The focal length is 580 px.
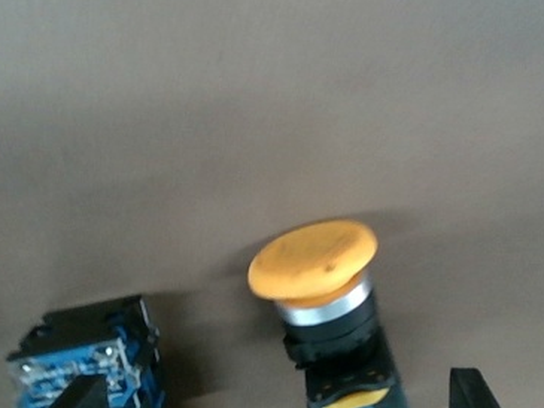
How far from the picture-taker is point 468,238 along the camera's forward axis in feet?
0.627

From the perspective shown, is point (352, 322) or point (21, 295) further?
point (21, 295)

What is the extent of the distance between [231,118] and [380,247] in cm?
6.5

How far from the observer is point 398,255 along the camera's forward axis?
0.193 metres

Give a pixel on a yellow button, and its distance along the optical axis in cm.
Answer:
[337, 361], 17.5 cm

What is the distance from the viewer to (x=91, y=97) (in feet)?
0.575

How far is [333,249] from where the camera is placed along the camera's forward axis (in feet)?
0.558

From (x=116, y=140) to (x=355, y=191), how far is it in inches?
2.99

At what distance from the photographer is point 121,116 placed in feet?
0.581

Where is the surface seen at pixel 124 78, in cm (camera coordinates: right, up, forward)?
(-4.4, 3.8, 17.3)

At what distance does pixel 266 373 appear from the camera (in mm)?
207

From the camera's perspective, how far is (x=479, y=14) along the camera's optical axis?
0.167 m

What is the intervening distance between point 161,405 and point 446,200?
0.114m

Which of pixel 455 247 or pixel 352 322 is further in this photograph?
pixel 455 247

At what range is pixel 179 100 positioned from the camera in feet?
0.576

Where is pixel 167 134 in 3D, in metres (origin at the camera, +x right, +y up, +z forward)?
(-0.032, 0.021, 0.179)

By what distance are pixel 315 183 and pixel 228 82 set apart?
4.2 centimetres
